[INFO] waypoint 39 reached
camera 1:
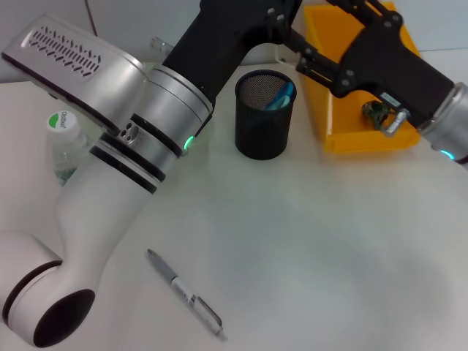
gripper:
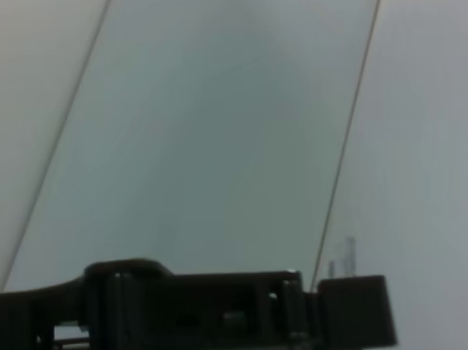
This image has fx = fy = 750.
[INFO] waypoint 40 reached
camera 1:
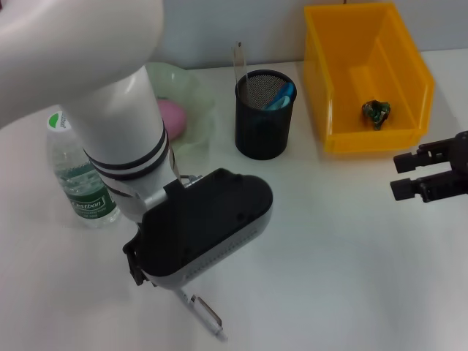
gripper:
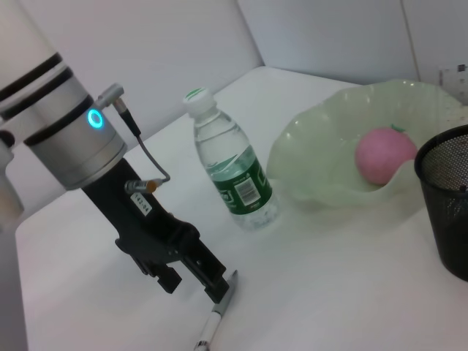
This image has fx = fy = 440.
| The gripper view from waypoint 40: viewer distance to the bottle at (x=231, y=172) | 19.2 inches |
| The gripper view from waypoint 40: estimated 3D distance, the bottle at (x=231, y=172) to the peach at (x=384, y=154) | 6.4 inches |
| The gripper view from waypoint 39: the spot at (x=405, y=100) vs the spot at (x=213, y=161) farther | the spot at (x=213, y=161) |
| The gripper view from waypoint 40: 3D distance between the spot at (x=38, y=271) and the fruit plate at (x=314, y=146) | 17.7 inches |
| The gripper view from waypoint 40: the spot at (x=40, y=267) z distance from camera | 26.7 inches |
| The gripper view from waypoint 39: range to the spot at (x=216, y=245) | 26.7 inches |
